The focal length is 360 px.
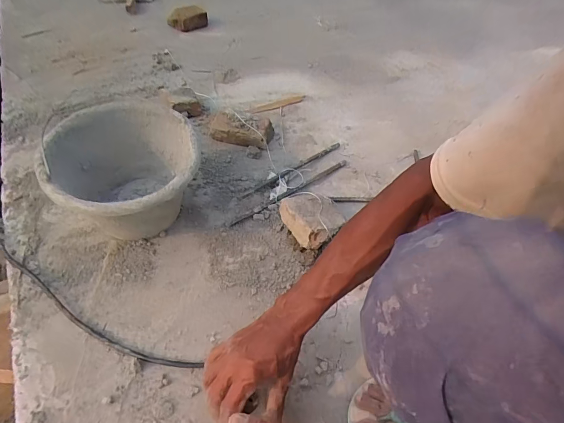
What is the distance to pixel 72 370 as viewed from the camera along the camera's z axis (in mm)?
529

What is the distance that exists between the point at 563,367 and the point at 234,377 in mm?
368

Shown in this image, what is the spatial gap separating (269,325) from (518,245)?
1.139 ft

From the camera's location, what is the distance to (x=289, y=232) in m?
0.698

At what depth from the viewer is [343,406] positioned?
52.7 cm

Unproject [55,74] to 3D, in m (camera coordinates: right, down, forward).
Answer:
(-0.695, -0.419, 1.109)

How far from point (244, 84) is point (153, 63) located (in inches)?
13.15

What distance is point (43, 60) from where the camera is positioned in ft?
3.728

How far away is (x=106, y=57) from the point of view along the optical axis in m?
1.217

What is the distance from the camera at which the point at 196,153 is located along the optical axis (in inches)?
24.44

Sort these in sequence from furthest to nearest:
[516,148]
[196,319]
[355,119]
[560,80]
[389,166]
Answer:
[355,119], [389,166], [196,319], [516,148], [560,80]

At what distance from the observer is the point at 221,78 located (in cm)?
114.9

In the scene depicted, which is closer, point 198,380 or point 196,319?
point 198,380

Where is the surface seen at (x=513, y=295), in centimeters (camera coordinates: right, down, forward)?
(10.1, 3.7, 15.8)

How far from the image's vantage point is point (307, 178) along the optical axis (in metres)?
0.827

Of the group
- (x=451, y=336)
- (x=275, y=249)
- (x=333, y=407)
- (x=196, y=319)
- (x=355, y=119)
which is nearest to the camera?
(x=451, y=336)

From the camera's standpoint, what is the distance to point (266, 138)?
0.889 m

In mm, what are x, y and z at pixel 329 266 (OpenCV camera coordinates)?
(59, 69, 451)

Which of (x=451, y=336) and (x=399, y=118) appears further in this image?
(x=399, y=118)

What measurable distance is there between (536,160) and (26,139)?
100.0 centimetres

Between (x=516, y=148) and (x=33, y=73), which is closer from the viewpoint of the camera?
(x=516, y=148)

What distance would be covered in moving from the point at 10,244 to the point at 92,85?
1.976 feet

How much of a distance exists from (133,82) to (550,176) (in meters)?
1.106
